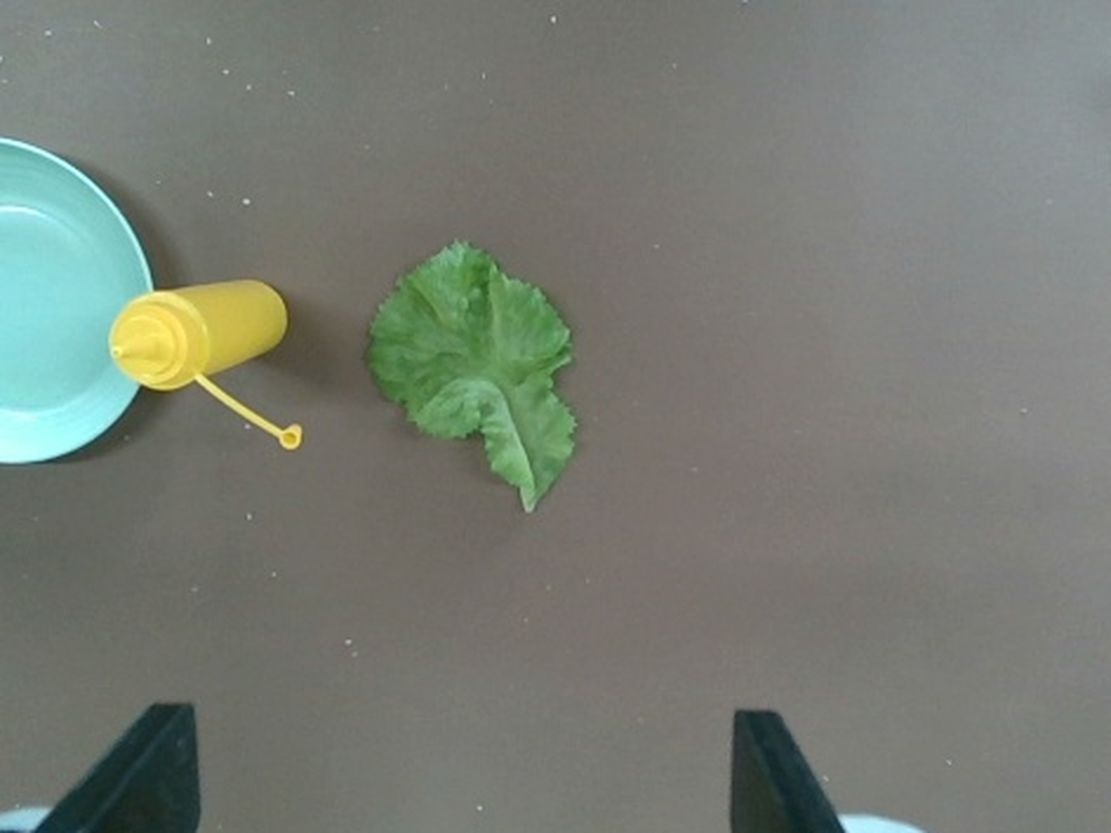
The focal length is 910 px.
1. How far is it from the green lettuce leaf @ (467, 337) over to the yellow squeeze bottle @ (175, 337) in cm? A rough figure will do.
19 centimetres
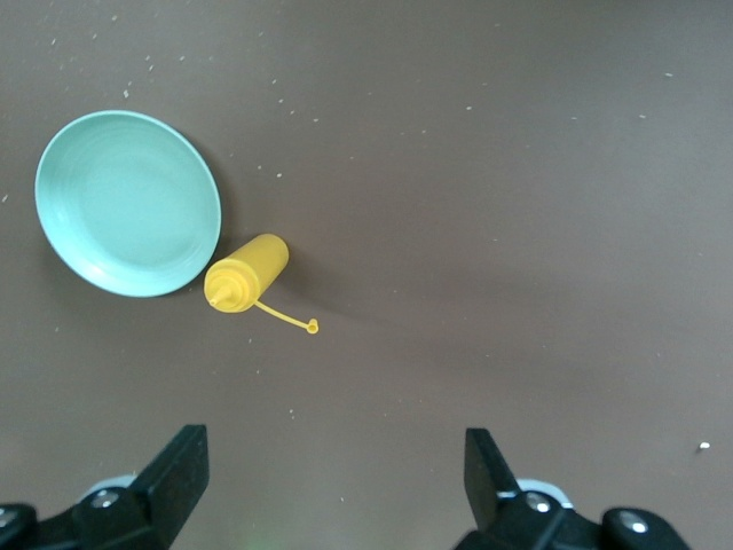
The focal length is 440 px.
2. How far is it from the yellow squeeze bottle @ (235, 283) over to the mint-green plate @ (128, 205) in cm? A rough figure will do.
22 centimetres
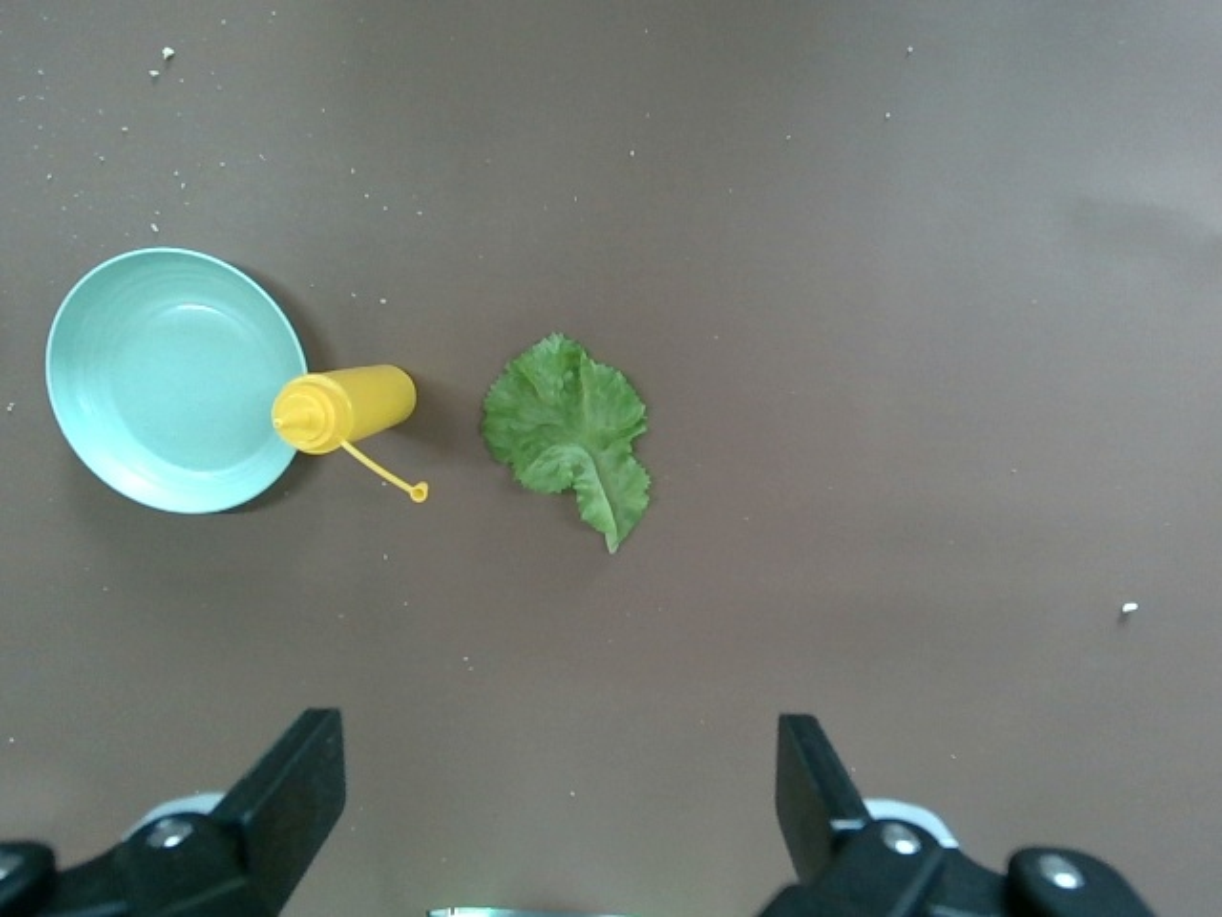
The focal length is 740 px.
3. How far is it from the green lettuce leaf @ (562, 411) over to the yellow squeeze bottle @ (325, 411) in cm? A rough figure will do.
19 centimetres
